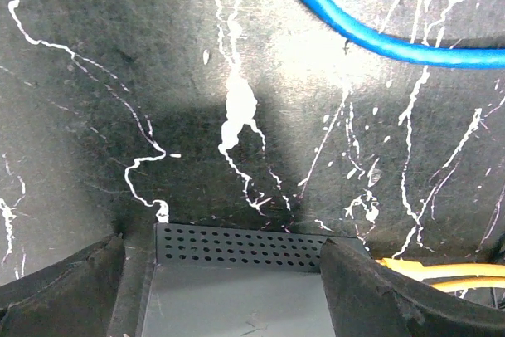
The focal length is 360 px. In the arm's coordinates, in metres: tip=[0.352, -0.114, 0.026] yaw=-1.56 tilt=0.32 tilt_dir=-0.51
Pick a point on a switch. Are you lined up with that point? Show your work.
Switch: pixel (230, 312)
Going straight down, the gripper lands at: (220, 242)
Offset right in the picture ≈ 0.002 m
Offset up in the picture ≈ -0.026 m
Picture right, in the arm's axes = (cos(yaw), sin(yaw)) = (cos(-1.56), sin(-1.56)) = (0.011, -1.000)
Picture up, in the arm's axes = (-sin(yaw), cos(yaw)) = (1.000, 0.011)
Move = offset right × picture right + offset up × picture up = 0.002 × (0.011, -1.000) + (-0.026) × (1.000, 0.011) = (-0.026, -0.002) m
Goal = tip + move = (0.352, -0.114) + (-0.026, -0.002) = (0.326, -0.116) m
Length of the move = √((-0.026)² + (-0.002)²) = 0.026 m
Lined up (within 0.02 m)? 0.026 ≥ 0.02, so no
